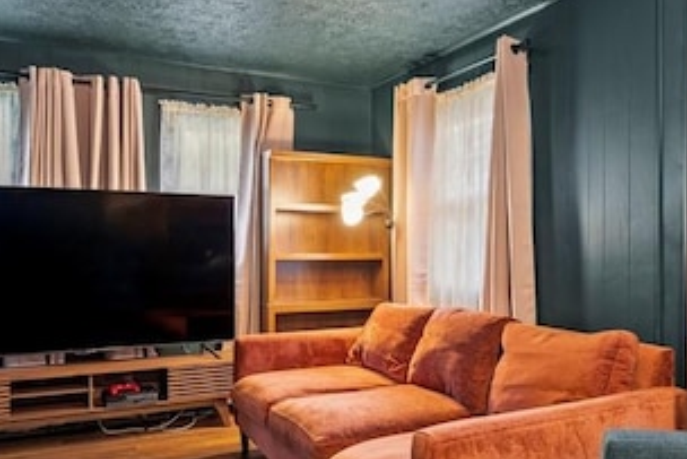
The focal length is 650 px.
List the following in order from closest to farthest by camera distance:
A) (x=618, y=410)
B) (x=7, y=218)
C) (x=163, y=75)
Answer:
(x=618, y=410) < (x=7, y=218) < (x=163, y=75)

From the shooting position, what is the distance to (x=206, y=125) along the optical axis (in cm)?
462

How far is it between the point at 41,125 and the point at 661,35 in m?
3.44

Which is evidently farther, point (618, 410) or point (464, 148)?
point (464, 148)

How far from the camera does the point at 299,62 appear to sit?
174 inches

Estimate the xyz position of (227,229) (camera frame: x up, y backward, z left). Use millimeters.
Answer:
(-9, -4221, 680)

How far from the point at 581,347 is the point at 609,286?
55 cm

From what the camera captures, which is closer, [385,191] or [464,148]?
[464,148]

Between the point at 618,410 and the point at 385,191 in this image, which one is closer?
the point at 618,410

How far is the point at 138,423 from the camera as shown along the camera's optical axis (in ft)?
13.8

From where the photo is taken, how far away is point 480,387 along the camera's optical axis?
267 centimetres

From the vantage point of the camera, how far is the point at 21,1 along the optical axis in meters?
3.59

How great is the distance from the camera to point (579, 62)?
2.90 meters

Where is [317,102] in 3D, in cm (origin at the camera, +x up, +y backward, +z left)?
(91, -488, 15)

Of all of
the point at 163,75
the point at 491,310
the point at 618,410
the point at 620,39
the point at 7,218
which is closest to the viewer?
the point at 618,410

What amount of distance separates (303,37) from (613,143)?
199 cm

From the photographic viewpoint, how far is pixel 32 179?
4.17 metres

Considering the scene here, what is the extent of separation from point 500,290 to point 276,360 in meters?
1.26

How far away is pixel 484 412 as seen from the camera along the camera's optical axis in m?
2.62

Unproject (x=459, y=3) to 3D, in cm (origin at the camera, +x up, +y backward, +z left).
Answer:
(112, -326, -60)

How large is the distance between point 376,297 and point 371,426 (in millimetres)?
2228

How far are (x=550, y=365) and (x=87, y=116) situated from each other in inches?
128

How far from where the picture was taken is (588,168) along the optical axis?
2.81 metres
